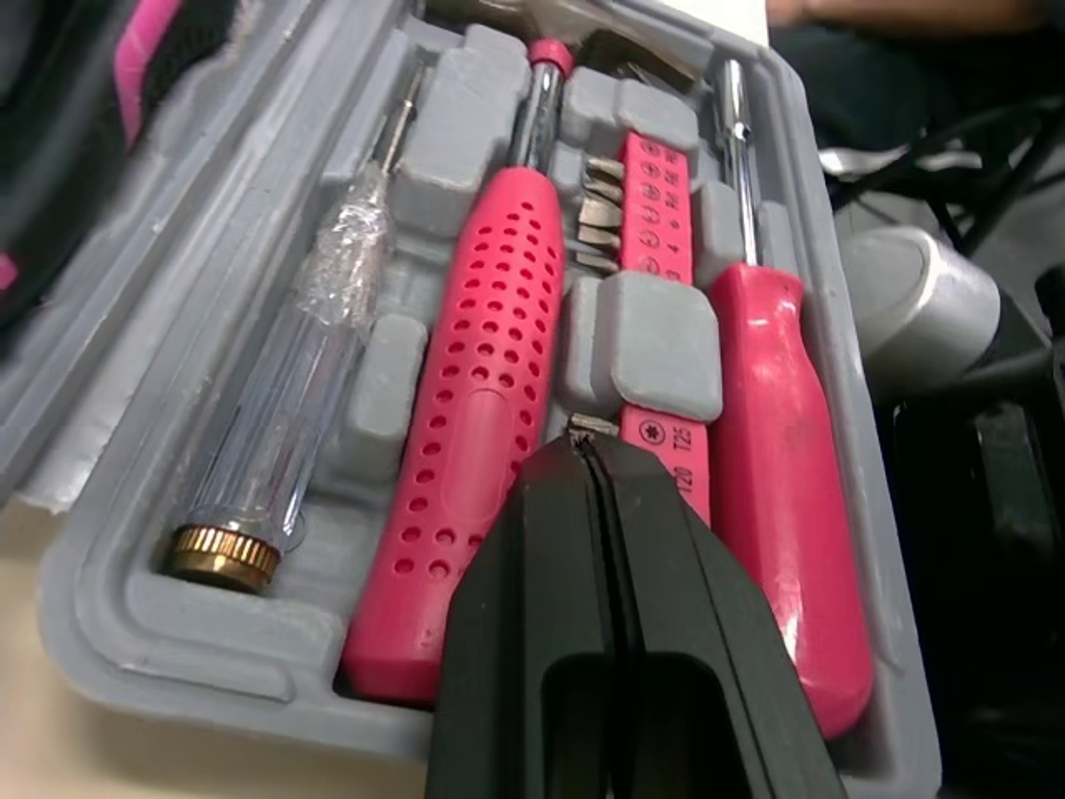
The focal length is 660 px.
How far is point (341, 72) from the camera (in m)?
0.131
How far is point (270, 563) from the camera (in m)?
0.086
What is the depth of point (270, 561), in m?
0.086
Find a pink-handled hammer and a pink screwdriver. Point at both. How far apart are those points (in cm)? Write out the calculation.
Pink-handled hammer: at (480, 390), depth ≈ 10.0 cm
Pink screwdriver: at (794, 500), depth ≈ 9.9 cm
Difference in the image plane ≈ 5.0 cm
Depth difference = 10.0 - 9.9 = 0.1 cm
Straight-line distance = sqrt(difference in the image plane^2 + depth difference^2) = sqrt(5.0^2 + 0.1^2) = 5.0 cm
